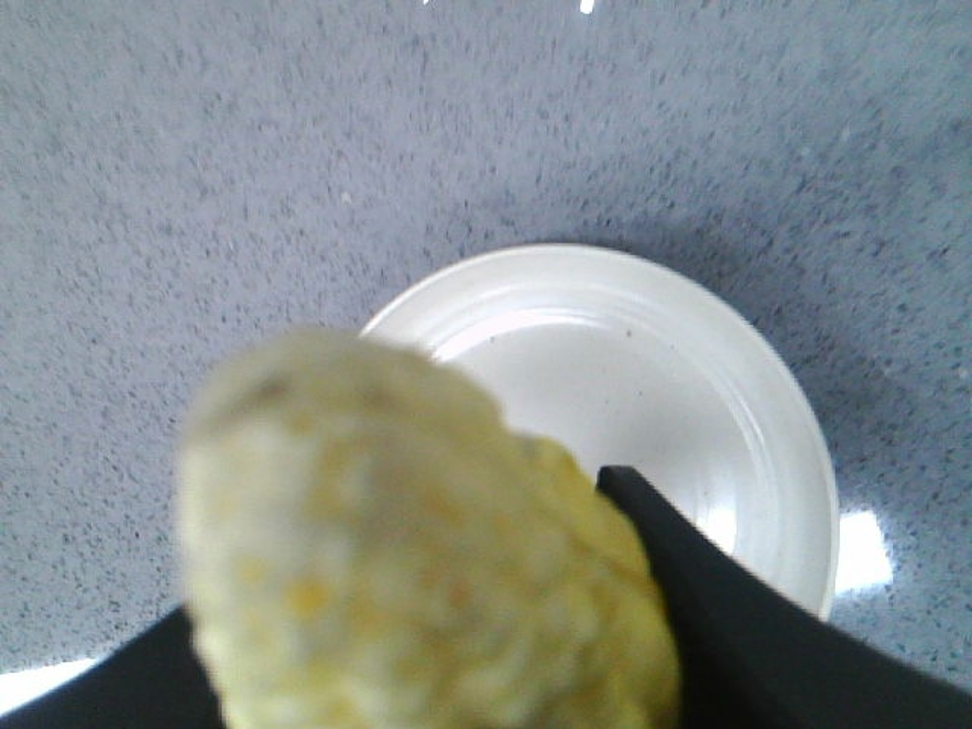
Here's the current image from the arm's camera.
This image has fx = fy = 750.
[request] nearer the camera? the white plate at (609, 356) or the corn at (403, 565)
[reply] The corn
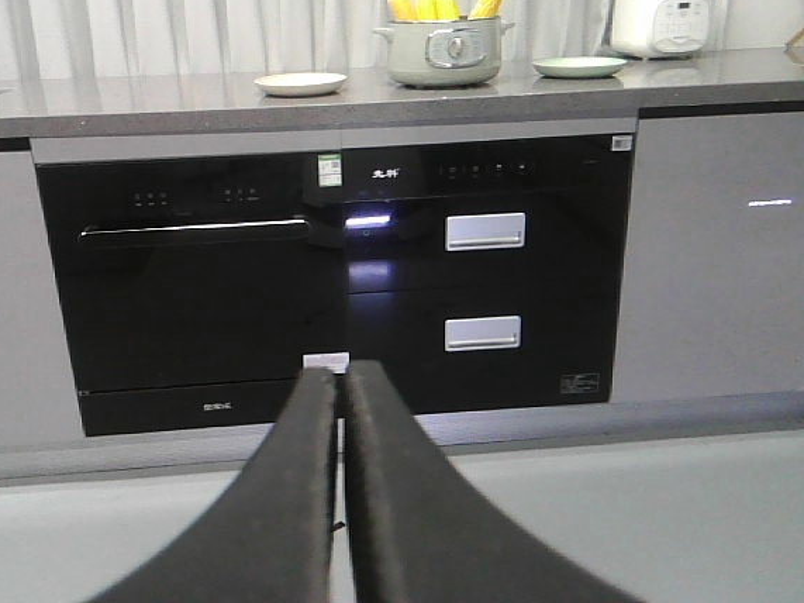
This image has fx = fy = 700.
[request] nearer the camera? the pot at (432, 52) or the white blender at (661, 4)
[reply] The pot
